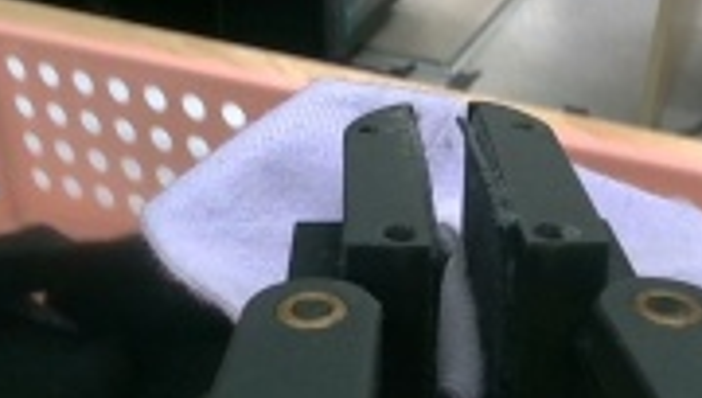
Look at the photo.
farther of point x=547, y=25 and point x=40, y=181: point x=547, y=25
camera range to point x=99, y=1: 1543 millimeters
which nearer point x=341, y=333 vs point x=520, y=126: point x=341, y=333
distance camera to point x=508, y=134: 101 millimeters
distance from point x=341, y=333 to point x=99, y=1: 1588 millimeters
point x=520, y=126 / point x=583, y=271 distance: 32 millimeters
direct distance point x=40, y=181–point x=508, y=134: 260 millimeters
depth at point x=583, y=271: 77 millimeters
